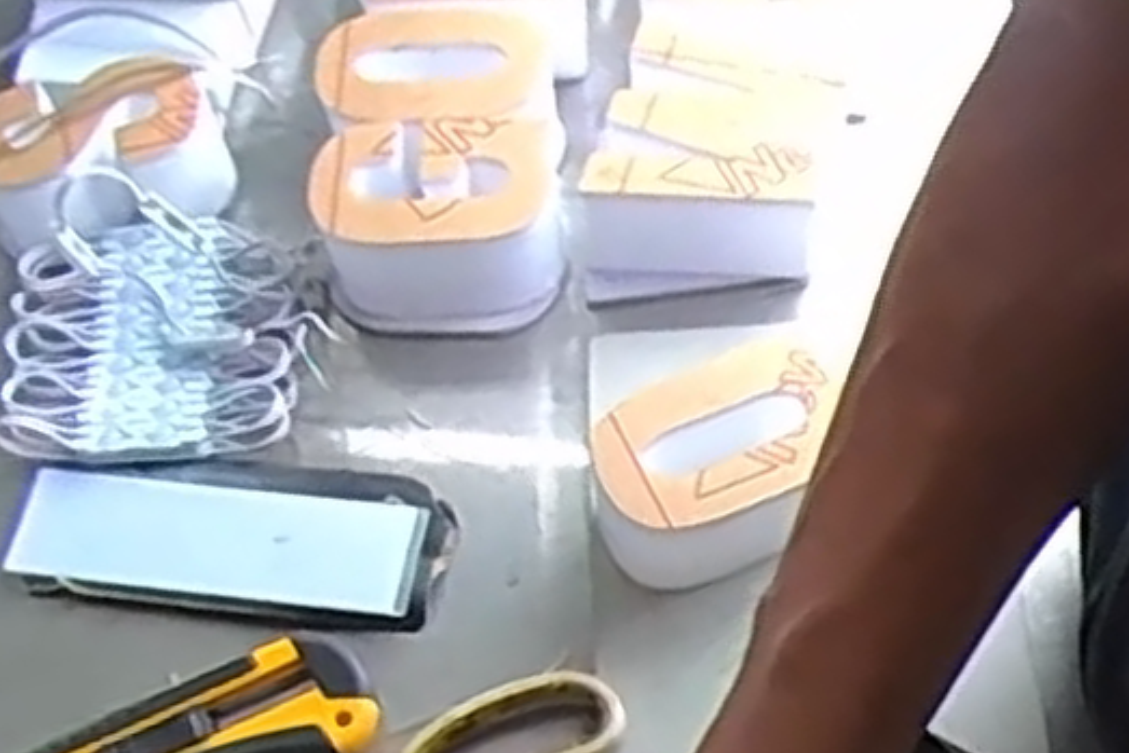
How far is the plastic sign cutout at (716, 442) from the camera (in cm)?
49.1
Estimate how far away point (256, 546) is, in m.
0.500
